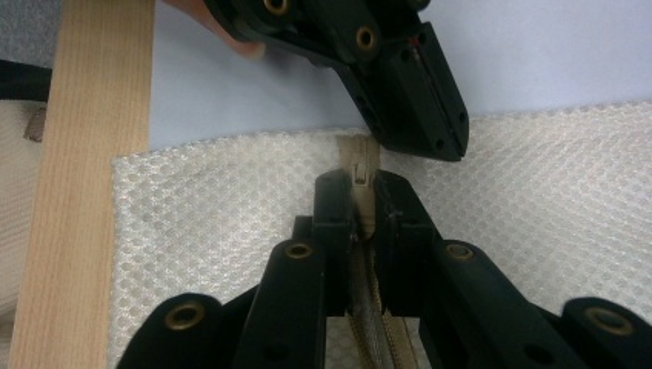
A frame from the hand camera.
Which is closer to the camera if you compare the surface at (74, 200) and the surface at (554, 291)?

surface at (554, 291)

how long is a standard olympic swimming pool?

50 metres

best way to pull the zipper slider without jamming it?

Gently, in line with the track

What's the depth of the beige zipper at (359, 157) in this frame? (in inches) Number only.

4.1

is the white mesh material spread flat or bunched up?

It's spread out mostly flat.

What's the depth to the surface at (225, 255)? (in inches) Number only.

4.5

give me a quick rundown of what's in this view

A black gripper is positioned around a beige zipper on white textured mesh fabric. Another black gripper reaches in from the top, with part of a person's hand showing near it. There's a pale surface behind the fabric and a light wood strip on the left.

